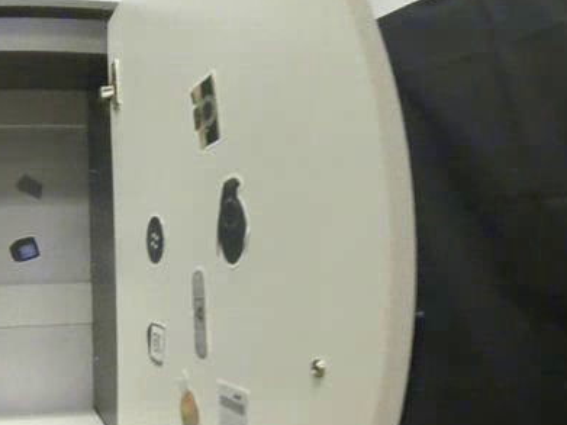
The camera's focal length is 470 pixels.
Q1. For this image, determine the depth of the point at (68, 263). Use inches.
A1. 26.0in

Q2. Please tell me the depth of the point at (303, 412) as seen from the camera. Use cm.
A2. 19.4cm

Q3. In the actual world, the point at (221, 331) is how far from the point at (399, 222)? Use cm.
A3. 14.2cm

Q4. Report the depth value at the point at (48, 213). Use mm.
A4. 661mm

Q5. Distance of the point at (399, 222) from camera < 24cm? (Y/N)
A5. Y

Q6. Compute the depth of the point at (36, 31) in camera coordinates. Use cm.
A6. 44.4cm

